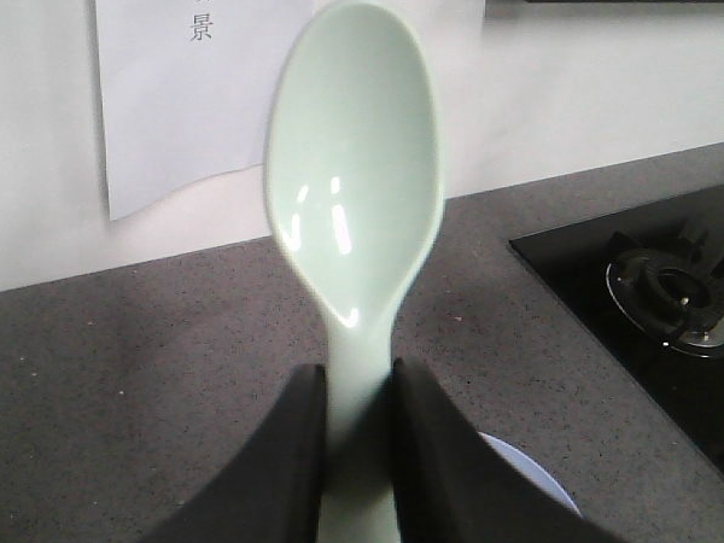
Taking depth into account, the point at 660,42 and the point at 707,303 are 36.5 cm apart.
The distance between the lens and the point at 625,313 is 73.2 cm.
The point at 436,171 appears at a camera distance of 13.3 cm.
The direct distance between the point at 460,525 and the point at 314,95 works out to 9.7 cm.
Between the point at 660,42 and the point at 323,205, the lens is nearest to the point at 323,205.
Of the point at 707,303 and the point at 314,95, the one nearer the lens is the point at 314,95.
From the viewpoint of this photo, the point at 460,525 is 6.8 cm away.
